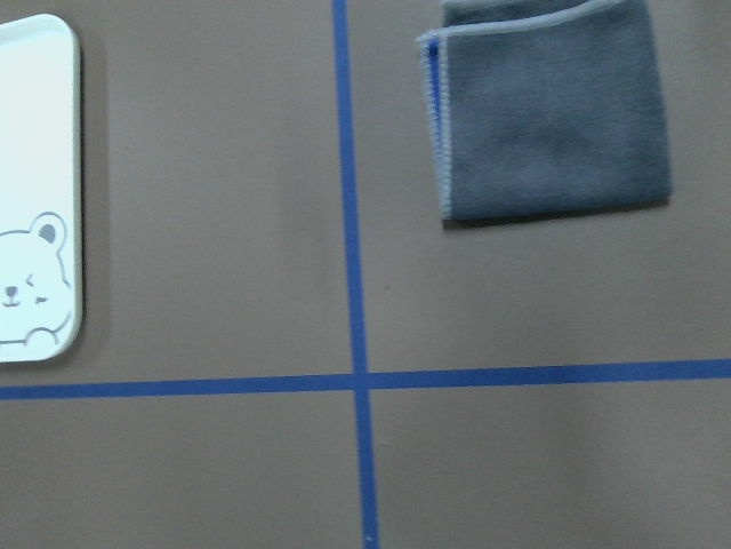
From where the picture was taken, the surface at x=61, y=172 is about 44 cm away.
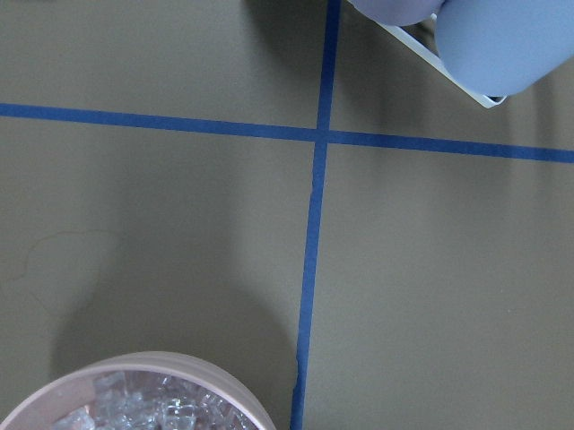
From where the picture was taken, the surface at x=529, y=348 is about 34 cm away.
